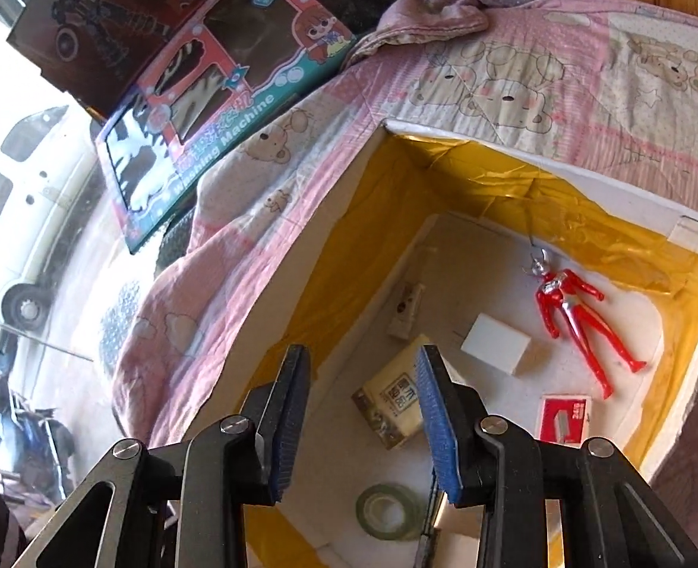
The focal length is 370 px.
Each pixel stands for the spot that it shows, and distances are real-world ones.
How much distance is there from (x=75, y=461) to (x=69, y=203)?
2998mm

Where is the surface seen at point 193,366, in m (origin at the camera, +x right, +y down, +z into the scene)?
(-0.192, 0.104, 0.418)

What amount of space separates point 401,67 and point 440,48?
0.060m

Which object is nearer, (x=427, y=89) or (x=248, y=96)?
(x=427, y=89)

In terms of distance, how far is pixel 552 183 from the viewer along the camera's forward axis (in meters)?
0.170

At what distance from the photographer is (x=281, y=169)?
0.459 metres

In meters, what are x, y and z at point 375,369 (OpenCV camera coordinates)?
(0.021, 0.071, 0.298)

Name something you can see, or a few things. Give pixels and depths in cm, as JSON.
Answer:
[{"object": "small tube", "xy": [408, 310], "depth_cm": 29.2}, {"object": "small red box", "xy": [565, 418], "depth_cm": 19.7}]

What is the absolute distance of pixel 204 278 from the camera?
17.03 inches

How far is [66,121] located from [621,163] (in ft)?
16.626

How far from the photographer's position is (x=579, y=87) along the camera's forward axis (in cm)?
28.2

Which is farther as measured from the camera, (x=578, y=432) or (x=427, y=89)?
(x=427, y=89)

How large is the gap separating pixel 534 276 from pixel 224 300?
0.341 metres

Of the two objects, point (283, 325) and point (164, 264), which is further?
point (164, 264)

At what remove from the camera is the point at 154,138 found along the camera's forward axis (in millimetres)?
519

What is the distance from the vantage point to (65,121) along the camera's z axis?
10.308ft

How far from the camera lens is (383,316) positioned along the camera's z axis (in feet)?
1.026

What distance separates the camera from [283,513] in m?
0.276
